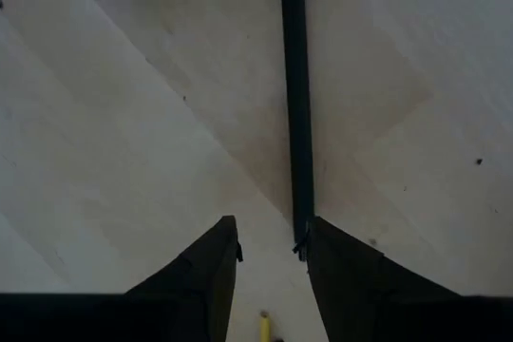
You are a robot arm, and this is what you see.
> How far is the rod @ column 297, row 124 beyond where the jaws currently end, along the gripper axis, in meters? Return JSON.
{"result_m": 0.038}
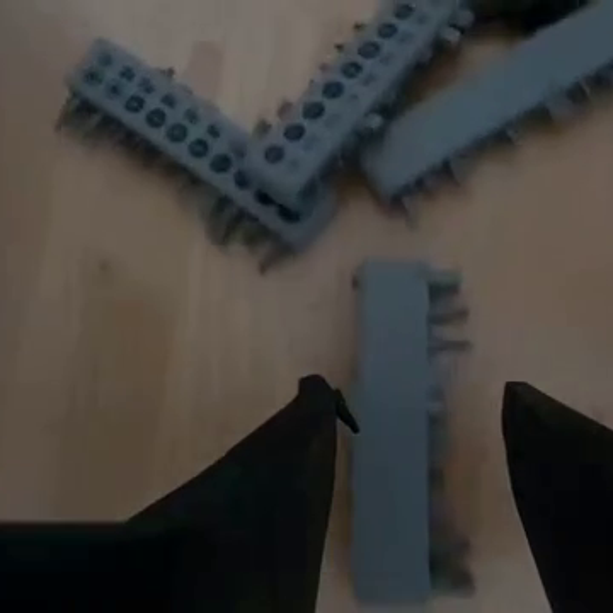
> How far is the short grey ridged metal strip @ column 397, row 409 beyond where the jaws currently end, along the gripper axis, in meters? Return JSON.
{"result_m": 0.025}
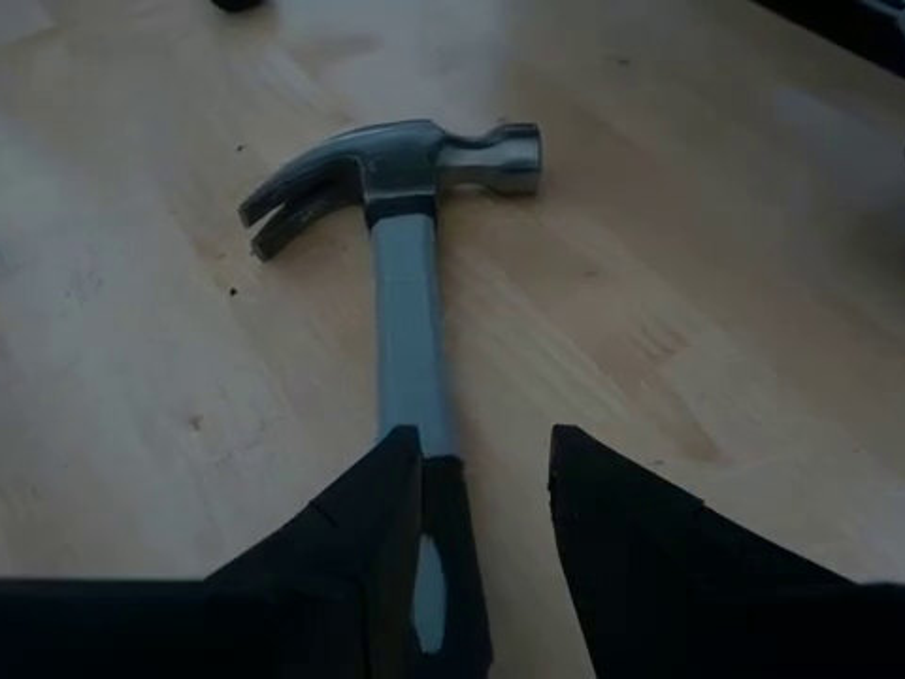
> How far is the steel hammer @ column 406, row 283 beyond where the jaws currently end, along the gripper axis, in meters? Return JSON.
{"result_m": 0.091}
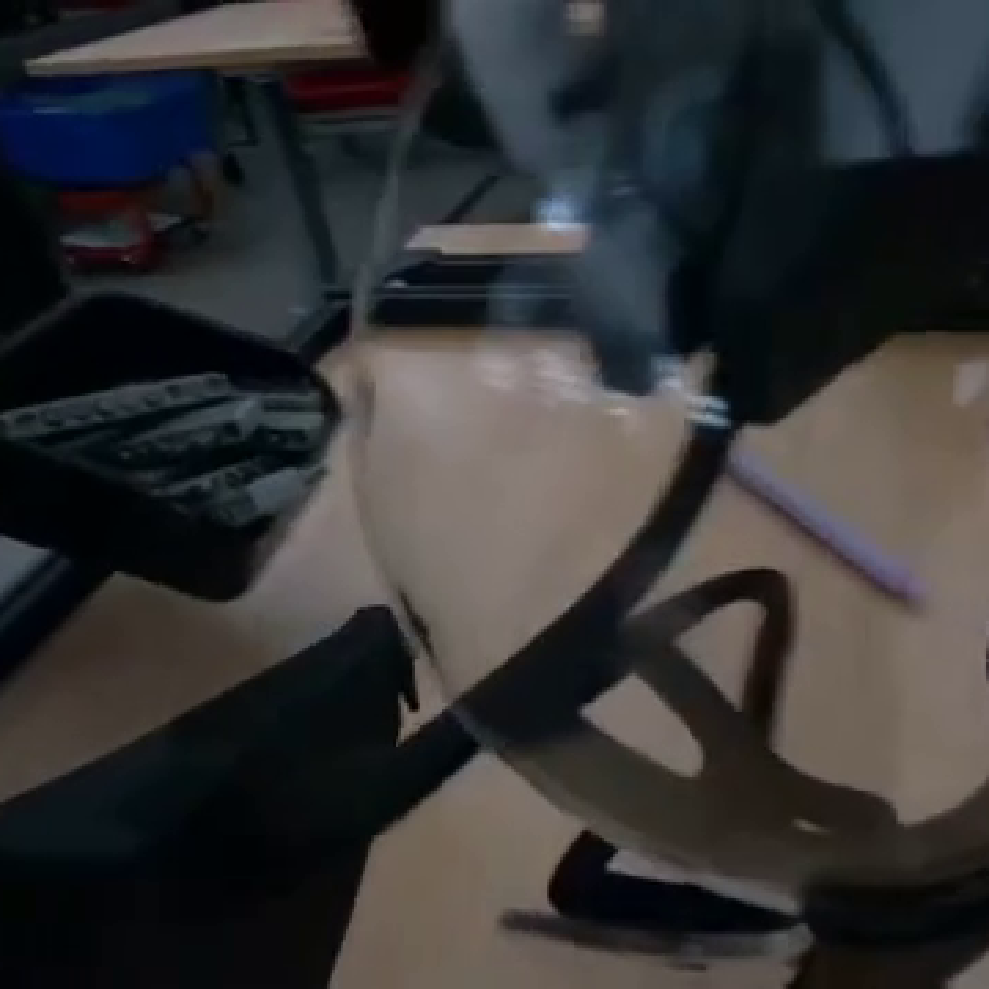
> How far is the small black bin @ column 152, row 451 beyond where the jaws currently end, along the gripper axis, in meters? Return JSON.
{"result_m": 0.200}
